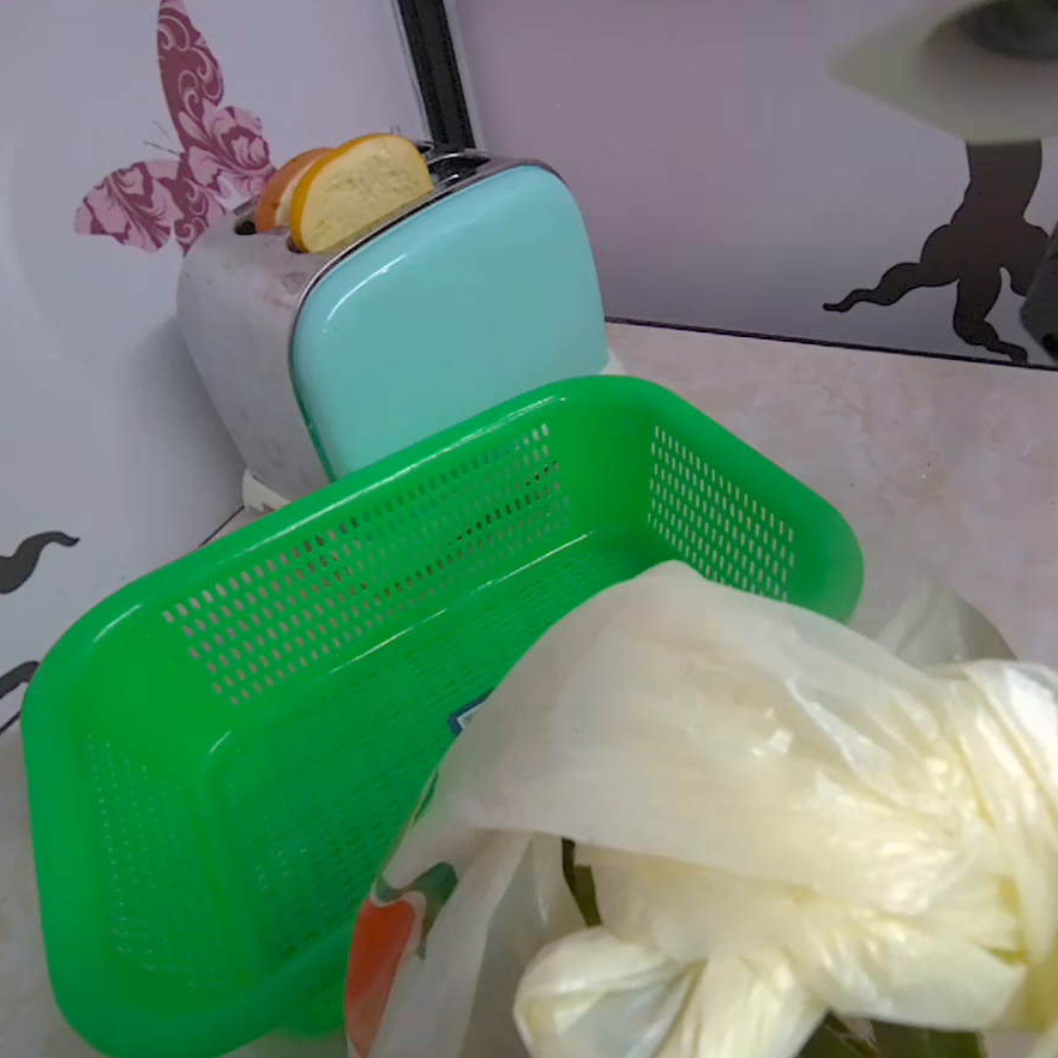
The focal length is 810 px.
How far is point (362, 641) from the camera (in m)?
0.508
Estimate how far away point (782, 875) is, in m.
0.077
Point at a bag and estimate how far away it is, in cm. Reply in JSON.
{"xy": [872, 839], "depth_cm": 7.8}
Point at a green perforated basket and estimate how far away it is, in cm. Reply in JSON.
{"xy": [240, 719], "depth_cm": 48.0}
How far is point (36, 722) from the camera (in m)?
0.378
